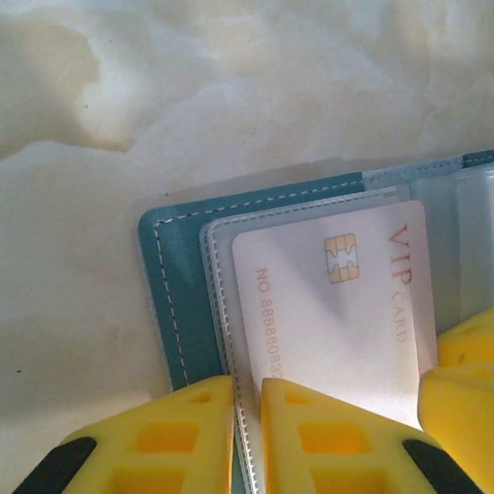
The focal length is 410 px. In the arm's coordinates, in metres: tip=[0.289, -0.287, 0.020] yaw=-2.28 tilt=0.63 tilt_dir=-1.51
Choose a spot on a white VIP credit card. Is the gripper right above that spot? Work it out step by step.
White VIP credit card: at (334, 310)
Going straight down, the gripper lands at: (248, 398)
Error right in the picture ≈ 0.021 m
Error up in the picture ≈ 0.019 m
Picture right, in the arm's axes = (cos(yaw), sin(yaw)) = (cos(-2.28), sin(-2.28)) = (-0.651, -0.759)
Picture up, in the arm's axes = (-sin(yaw), cos(yaw)) = (0.759, -0.651)
Move = error right · picture right + error up · picture up = 0.021 · (-0.651, -0.759) + 0.019 · (0.759, -0.651) = (0.001, -0.028) m
New position = tip + move = (0.289, -0.287) + (0.001, -0.028) = (0.290, -0.315) m
Distance to move = √(0.001² + (-0.028)²) = 0.028 m
Lined up (within 0.02 m)? 0.028 ≥ 0.02, so no
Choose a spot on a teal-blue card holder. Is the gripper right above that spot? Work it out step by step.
Teal-blue card holder: at (171, 298)
Going straight down, the gripper lands at: (248, 398)
Error right in the picture ≈ -0.017 m
Error up in the picture ≈ 0.023 m
Picture right, in the arm's axes = (cos(yaw), sin(yaw)) = (cos(-2.28), sin(-2.28)) = (-0.651, -0.759)
Picture up, in the arm's axes = (-sin(yaw), cos(yaw)) = (0.759, -0.651)
Move = error right · picture right + error up · picture up = -0.017 · (-0.651, -0.759) + 0.023 · (0.759, -0.651) = (0.029, -0.002) m
New position = tip + move = (0.289, -0.287) + (0.029, -0.002) = (0.318, -0.289) m
Distance to move = √(0.029² + (-0.002)²) = 0.029 m
Lined up (within 0.02 m)? 0.029 ≥ 0.02, so no
